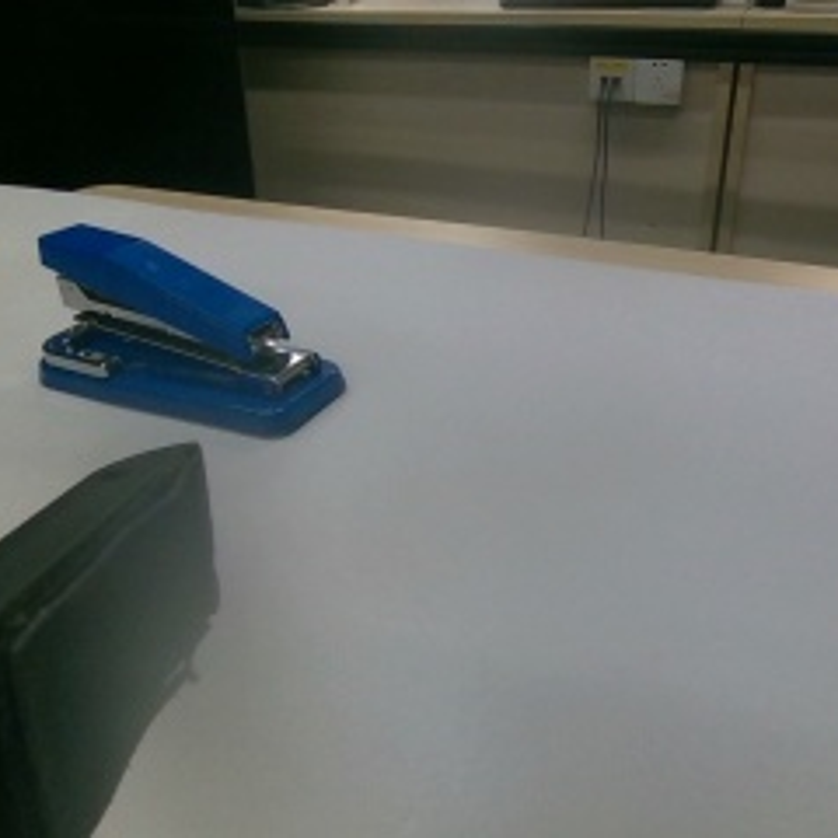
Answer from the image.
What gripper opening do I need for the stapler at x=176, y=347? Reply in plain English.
Measured across, the stapler at x=176, y=347 comes to 57 millimetres.
